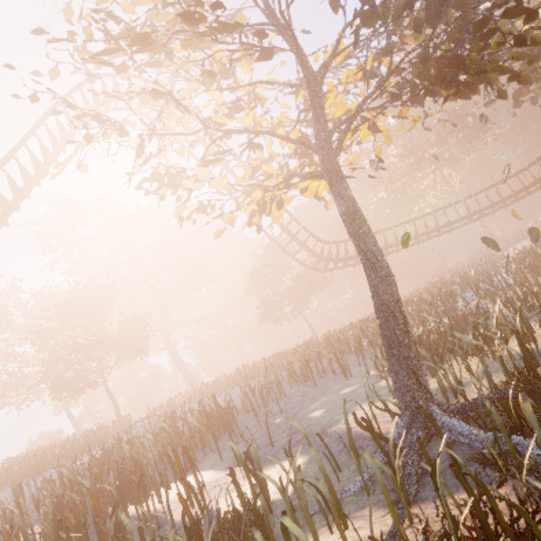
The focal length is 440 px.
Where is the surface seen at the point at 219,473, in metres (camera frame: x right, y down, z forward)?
(-1.20, 4.61, 11.16)

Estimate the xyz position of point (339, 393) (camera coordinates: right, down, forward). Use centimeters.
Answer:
(209, 354, 1384)

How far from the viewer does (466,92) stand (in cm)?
1082

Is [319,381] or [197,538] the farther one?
[319,381]

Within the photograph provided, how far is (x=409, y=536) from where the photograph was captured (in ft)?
17.4

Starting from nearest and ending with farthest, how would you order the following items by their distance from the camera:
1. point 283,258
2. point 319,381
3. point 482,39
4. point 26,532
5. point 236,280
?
point 482,39, point 26,532, point 319,381, point 283,258, point 236,280

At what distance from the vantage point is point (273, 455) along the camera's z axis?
10.7 meters

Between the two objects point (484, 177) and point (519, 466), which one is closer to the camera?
point (519, 466)

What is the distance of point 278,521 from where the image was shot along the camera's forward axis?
23.8 ft

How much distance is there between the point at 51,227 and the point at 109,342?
70.1 feet

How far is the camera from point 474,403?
7031 millimetres

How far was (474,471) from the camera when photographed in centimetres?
569

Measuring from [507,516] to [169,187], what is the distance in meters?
8.92

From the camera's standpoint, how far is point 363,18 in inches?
269

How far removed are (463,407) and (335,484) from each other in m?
2.37

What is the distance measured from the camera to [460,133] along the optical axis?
52.1m

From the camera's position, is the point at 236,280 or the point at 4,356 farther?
the point at 236,280

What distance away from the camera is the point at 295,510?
7.34 metres

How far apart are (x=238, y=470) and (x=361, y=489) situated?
14.6 ft

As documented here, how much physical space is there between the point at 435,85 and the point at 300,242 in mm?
19970

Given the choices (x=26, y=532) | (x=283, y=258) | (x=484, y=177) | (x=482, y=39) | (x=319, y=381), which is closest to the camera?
(x=482, y=39)

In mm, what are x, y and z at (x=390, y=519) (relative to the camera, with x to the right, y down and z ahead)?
(1460, 2941, 5812)

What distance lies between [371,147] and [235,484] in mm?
49918
